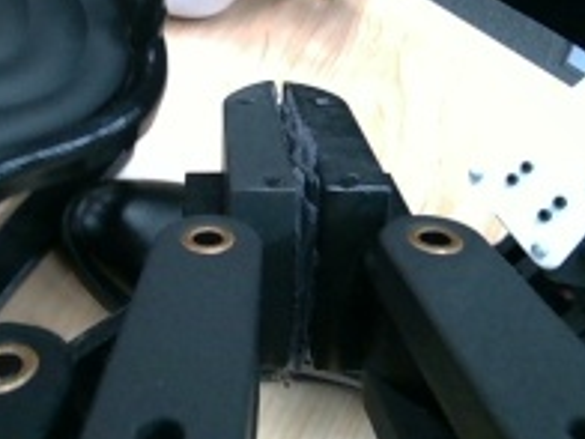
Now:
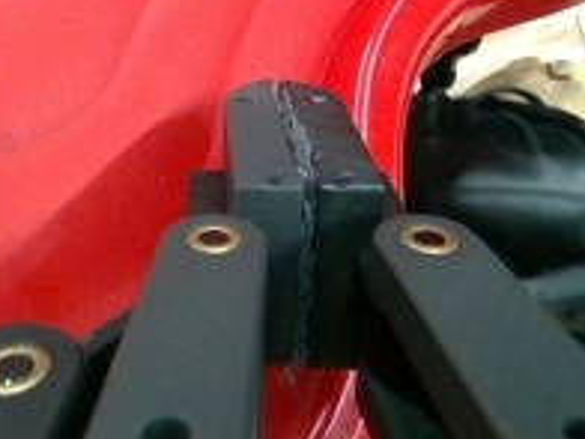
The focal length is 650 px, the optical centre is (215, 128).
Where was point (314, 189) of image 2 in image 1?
moved
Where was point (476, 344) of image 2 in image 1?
on the gripper
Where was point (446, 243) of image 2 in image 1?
on the gripper
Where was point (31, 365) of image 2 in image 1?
on the gripper
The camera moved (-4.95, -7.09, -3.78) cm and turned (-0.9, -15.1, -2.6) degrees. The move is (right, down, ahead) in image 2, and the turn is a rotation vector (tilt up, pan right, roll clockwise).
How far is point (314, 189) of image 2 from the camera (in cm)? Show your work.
In image 1: it moved, so can't triangulate
Estimated depth ~ 8.2 cm
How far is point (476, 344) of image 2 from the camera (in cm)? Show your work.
In image 1: it moves with the camera, so can't triangulate
Estimated depth ~ 5.7 cm
